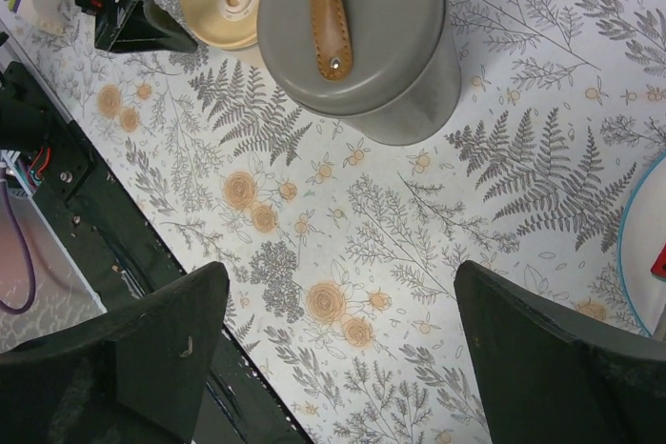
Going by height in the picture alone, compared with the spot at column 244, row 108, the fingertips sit lower.
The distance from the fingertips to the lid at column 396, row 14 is 138 mm.
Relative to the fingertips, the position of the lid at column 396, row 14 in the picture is higher.
